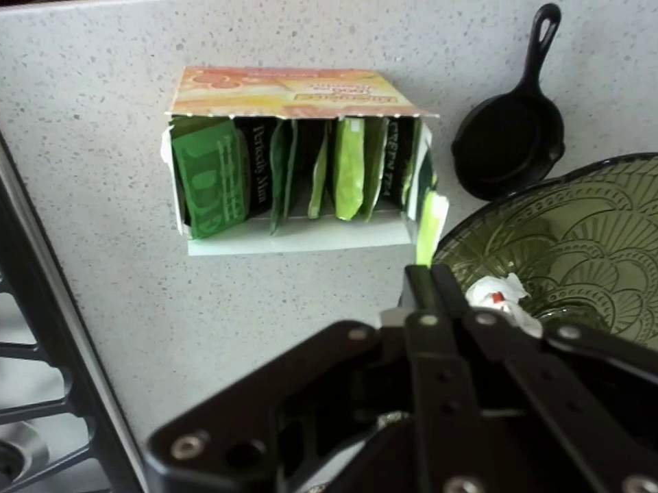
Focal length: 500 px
How far away from the viewer does the open-topped orange cardboard box seen at (295,92) sit? Use cm.
Answer:
30.0 cm
what depth is pixel (86,174) at
Use cm.
Answer:
37.5 cm
What is the direct line distance between the open-topped orange cardboard box seen at (295,92) and the pale speckled counter seen at (234,295)? Use cm.
Answer:
21.8 cm
Is the pale speckled counter seen at (234,295) nearer the camera than pixel (653,383), or is it the reverse?
Answer:
Pixel (653,383)
Find the distance between pixel (616,279) and pixel (284,153). Use cm.
Answer:
27.0 cm
